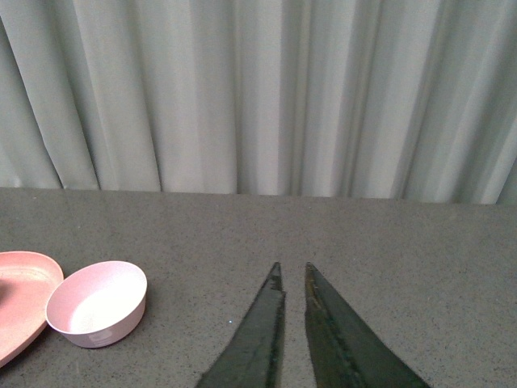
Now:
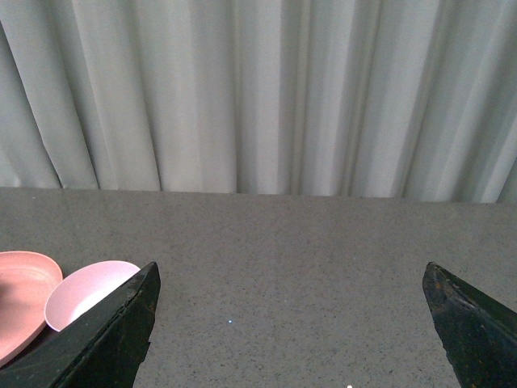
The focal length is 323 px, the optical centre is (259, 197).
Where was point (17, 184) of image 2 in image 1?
[18, 185]
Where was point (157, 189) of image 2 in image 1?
[157, 190]
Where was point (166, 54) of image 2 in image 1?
[166, 55]
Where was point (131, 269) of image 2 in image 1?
[131, 269]
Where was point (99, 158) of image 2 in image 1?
[100, 158]
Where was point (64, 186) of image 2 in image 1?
[64, 186]
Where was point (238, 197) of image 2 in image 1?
[239, 198]
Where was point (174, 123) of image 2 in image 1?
[174, 123]
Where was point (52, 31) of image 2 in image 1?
[53, 31]
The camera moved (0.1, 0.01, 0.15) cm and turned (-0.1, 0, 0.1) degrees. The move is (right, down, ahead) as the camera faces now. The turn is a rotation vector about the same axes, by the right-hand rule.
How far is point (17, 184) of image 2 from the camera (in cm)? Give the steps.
Same point in image 1: (18, 185)
Lens distortion: small
Corrected for the turn = (18, 185) rotated by (0.1, 0, -0.1) degrees = (18, 185)
Shift in x = 18 - 17 = 1 px, too small to triangulate
Depth by eye ≈ 74.5 cm
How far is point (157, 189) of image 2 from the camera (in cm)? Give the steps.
Same point in image 1: (157, 190)
Lens distortion: small
Corrected for the turn = (157, 190) rotated by (0.1, 0, -0.1) degrees = (157, 190)
Shift in y = 190 - 189 = 1 px, too small to triangulate
Depth by eye ≈ 74.0 cm
